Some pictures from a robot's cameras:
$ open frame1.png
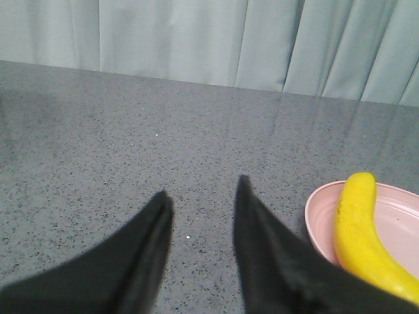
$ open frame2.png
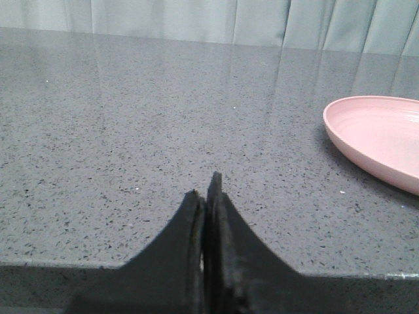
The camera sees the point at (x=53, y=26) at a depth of 73 centimeters.
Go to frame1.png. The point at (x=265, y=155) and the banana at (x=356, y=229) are 20 centimeters apart.
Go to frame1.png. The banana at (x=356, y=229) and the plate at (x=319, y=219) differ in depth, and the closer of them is the banana.
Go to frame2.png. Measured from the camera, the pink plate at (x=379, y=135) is 33 centimeters away.
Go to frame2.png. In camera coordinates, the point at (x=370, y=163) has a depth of 25 centimeters.
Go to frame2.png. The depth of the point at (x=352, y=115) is 36 centimeters.
